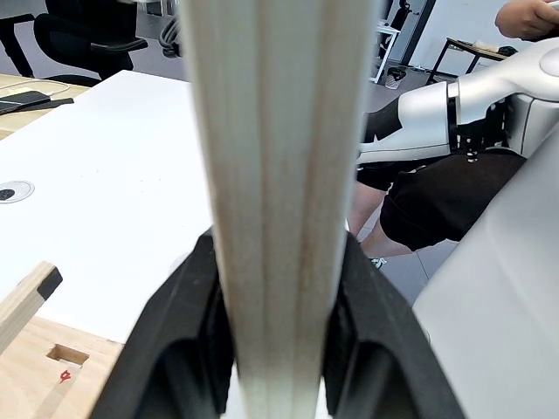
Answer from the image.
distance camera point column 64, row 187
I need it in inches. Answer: 18.1 inches, roughly.
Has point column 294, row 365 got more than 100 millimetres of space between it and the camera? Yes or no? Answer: No
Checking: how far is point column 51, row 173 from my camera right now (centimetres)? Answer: Roughly 47.9 centimetres from the viewpoint.
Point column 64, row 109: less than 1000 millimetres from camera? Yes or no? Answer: Yes
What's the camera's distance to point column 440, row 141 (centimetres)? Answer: 28.7 centimetres or so.
